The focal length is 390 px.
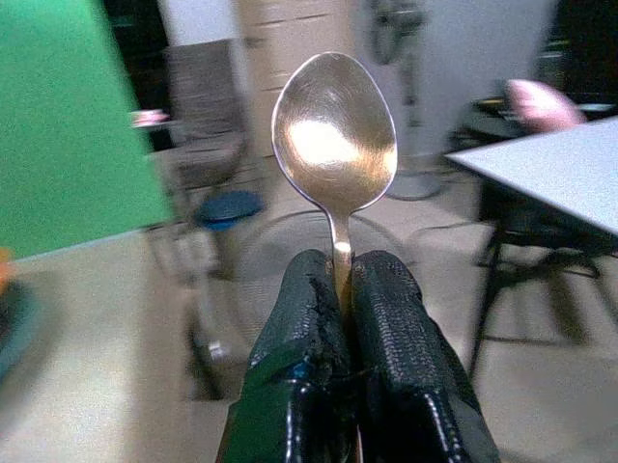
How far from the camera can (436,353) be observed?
6.1cm

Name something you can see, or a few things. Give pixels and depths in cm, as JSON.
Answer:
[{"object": "spoon", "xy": [335, 146], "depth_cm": 12.1}]

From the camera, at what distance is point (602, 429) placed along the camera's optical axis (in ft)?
2.71

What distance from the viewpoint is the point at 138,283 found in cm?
42.2

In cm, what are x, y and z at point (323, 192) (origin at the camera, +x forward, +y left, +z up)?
(12.0, -0.4, 1.1)

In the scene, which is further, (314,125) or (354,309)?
(314,125)

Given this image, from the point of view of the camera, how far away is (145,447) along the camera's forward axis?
0.31 metres

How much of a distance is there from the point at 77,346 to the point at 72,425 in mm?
82

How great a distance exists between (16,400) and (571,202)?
1.950 feet

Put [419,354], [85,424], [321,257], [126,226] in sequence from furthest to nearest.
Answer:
1. [126,226]
2. [85,424]
3. [321,257]
4. [419,354]

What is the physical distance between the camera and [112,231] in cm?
50.1

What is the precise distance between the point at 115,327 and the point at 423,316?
0.37 metres

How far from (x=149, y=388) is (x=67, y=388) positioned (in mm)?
64

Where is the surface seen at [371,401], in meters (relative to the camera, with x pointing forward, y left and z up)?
(0.061, -0.010, -0.027)

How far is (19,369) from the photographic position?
33.5 centimetres

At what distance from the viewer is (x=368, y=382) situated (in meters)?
0.06

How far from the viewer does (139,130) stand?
0.46 meters

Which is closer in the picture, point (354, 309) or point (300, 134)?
point (354, 309)
